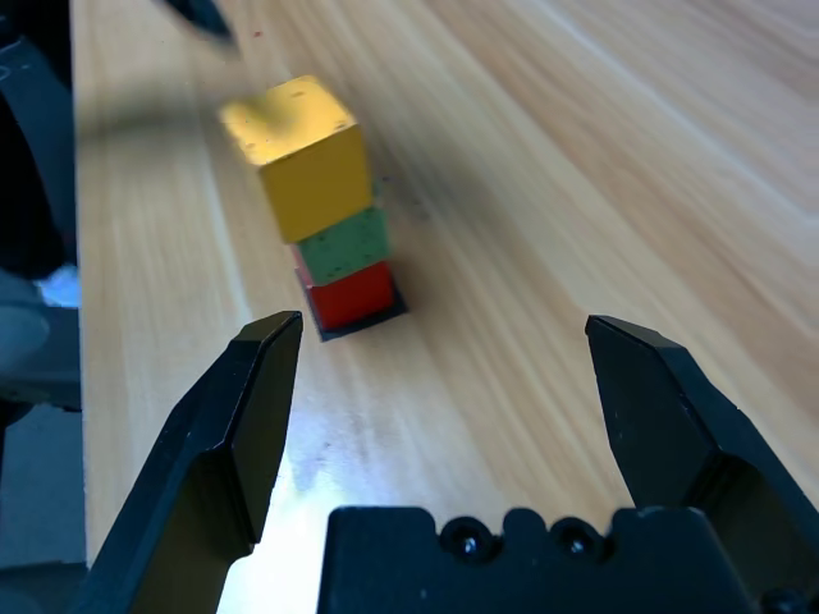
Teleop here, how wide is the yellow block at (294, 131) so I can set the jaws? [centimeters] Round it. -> 4 cm
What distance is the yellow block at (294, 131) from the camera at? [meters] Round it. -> 0.18 m
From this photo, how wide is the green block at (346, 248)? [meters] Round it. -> 0.04 m
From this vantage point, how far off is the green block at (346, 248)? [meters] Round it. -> 0.22 m
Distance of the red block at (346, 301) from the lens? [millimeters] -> 253 mm
